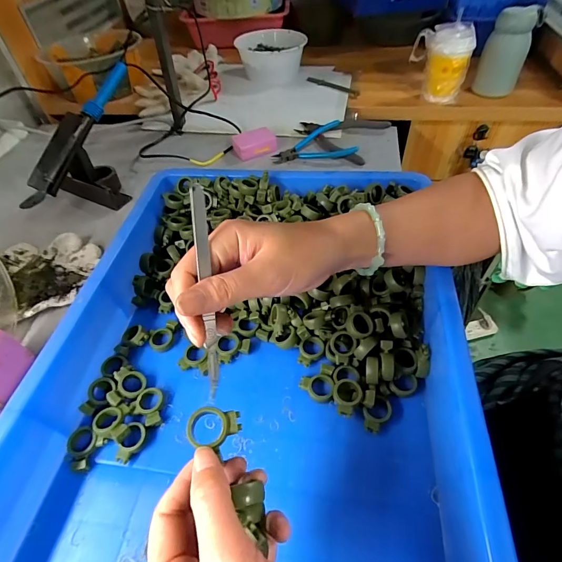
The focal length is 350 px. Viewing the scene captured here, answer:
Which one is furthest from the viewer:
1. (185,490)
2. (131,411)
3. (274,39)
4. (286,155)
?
(274,39)

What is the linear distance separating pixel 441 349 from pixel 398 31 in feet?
3.039

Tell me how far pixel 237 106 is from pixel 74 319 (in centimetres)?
62.7

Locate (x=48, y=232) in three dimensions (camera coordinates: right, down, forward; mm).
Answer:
(-373, -77, 558)

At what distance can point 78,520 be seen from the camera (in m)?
0.292

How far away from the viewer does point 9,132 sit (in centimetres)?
75.7

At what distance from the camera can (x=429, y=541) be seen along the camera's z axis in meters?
0.269

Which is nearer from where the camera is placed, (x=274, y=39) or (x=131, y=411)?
(x=131, y=411)

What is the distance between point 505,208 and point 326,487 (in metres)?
0.290

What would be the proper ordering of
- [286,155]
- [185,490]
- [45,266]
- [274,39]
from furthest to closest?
[274,39], [286,155], [45,266], [185,490]

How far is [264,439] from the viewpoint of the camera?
1.049 feet

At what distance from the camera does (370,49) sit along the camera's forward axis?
95.4 cm

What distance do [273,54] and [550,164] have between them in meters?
0.699

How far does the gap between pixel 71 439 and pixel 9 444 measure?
2.23 inches

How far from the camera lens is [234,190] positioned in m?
0.453

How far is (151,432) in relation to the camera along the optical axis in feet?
1.079

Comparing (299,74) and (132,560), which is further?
(299,74)

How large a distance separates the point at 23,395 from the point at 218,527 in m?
0.219

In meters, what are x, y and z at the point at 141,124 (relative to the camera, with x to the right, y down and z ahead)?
(-0.304, -0.340, 0.758)

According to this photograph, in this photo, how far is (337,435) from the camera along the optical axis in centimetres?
31.8

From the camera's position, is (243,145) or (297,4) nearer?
(243,145)

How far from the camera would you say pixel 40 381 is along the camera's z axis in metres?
0.302

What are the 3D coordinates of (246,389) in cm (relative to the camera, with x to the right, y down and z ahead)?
(-3.6, 11.0, 35.4)
